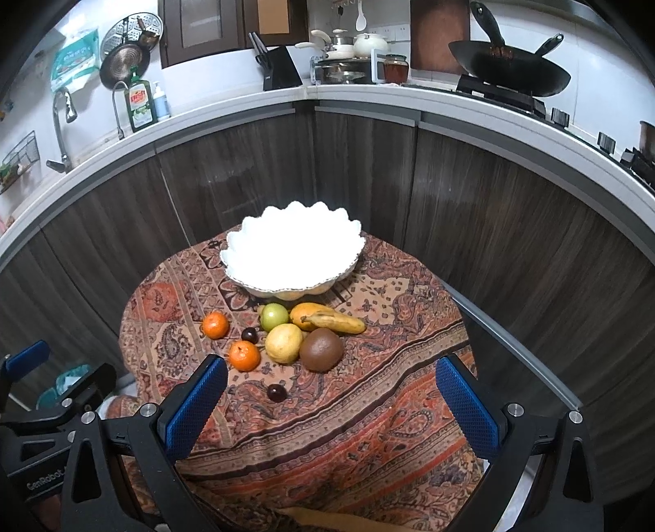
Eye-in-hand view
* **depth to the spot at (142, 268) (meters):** 0.587
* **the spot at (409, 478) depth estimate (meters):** 0.211
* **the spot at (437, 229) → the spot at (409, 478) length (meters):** 0.445
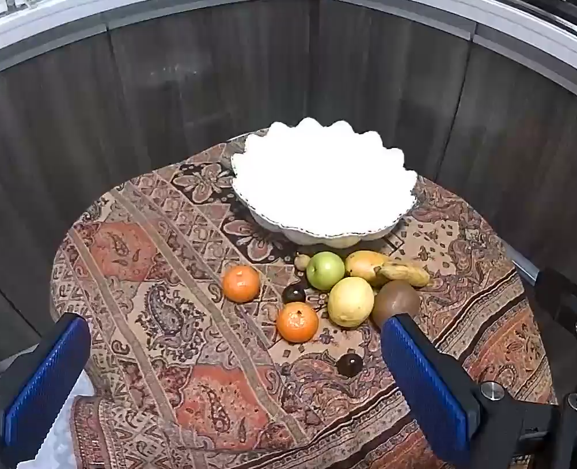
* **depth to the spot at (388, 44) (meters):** 0.579
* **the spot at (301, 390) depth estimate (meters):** 0.361
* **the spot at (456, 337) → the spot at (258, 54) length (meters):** 0.635
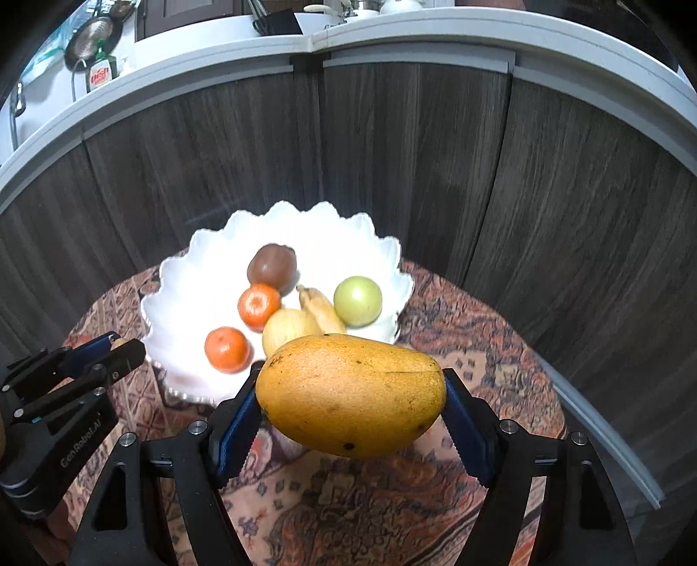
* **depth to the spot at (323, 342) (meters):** 0.099
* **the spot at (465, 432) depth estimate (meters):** 0.075
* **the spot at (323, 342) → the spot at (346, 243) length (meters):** 0.244
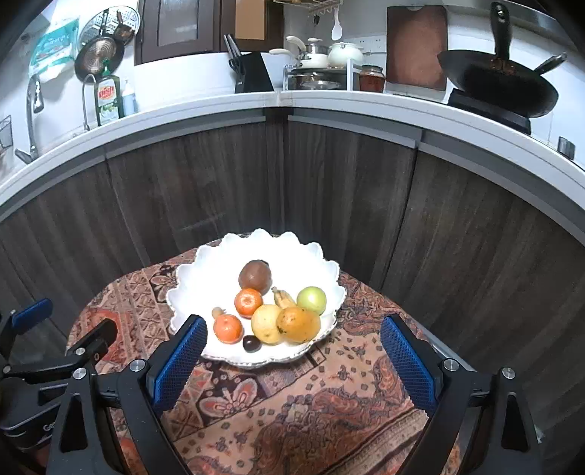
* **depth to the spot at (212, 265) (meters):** 0.426
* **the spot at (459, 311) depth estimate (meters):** 0.309
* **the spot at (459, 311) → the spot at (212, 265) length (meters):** 0.461
